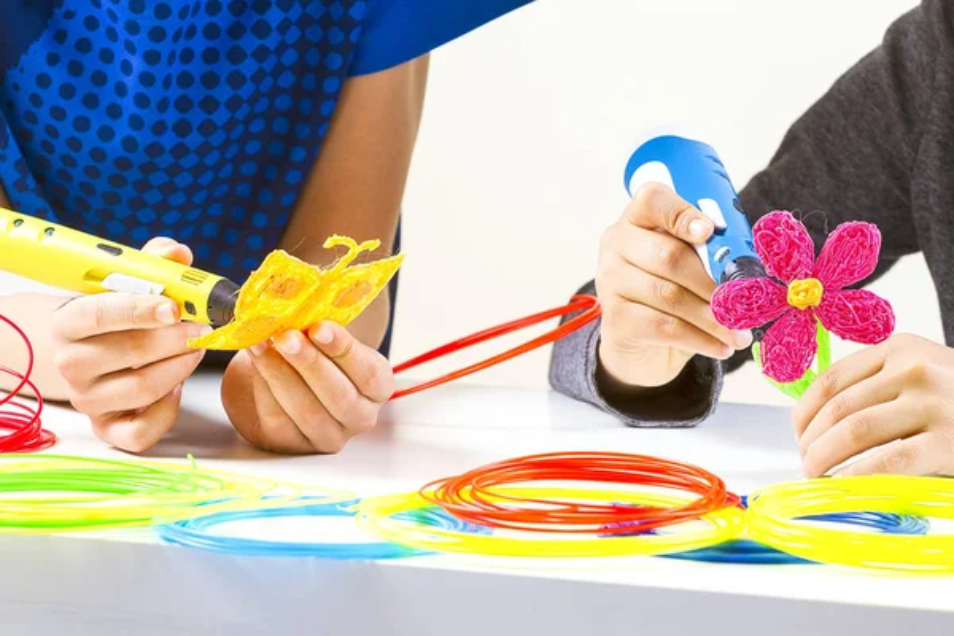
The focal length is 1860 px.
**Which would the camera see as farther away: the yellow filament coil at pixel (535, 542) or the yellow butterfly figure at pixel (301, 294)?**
The yellow butterfly figure

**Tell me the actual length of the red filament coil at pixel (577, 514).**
0.131 m

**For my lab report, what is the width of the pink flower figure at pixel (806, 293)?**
0.074 m

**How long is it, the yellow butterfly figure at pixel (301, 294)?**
0.102 m

